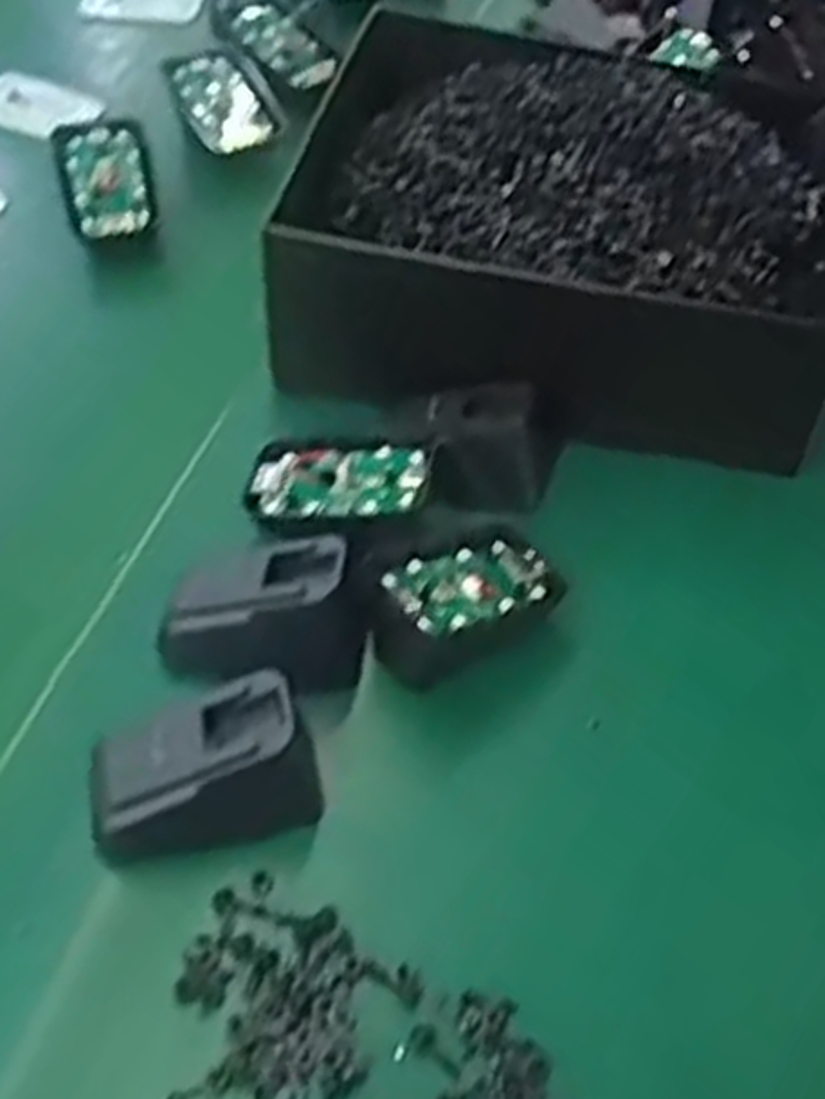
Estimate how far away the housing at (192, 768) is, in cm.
38.9
